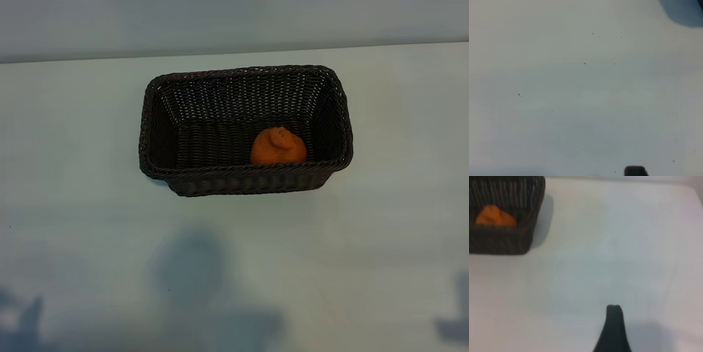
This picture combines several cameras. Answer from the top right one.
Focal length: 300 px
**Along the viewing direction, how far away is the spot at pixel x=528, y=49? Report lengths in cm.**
24.8 centimeters

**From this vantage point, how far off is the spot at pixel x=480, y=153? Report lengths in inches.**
7.8 inches

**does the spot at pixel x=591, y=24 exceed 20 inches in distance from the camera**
no

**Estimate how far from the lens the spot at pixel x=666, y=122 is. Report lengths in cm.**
20.7 centimeters

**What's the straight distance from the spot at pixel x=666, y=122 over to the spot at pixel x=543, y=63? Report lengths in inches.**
4.1 inches

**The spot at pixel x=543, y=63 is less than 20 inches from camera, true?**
yes

